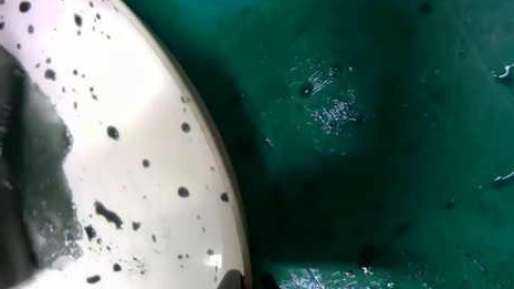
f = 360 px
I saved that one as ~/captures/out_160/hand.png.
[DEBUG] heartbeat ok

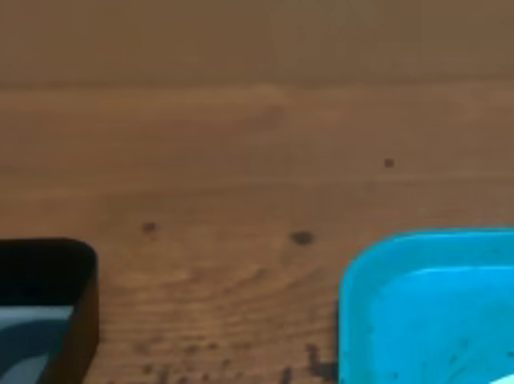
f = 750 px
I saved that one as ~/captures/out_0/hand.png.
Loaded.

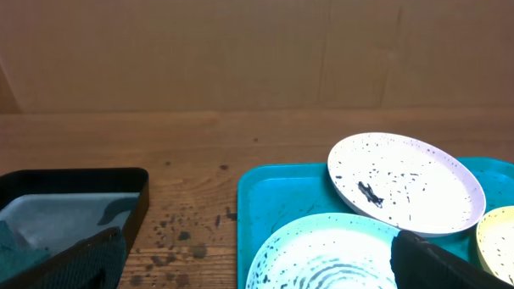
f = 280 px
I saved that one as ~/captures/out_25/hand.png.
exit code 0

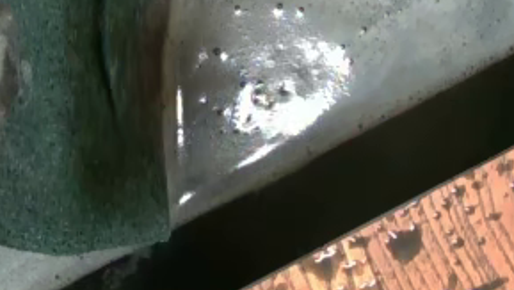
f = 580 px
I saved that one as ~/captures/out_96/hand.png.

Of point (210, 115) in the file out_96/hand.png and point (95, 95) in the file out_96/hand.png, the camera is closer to point (95, 95) in the file out_96/hand.png.
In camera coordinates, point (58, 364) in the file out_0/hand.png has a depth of 315mm.
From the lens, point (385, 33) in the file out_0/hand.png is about 594mm away.
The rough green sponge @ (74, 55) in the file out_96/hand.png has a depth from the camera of 128mm.
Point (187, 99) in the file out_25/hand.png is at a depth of 610mm.
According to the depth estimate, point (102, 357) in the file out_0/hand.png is 361mm from the camera.
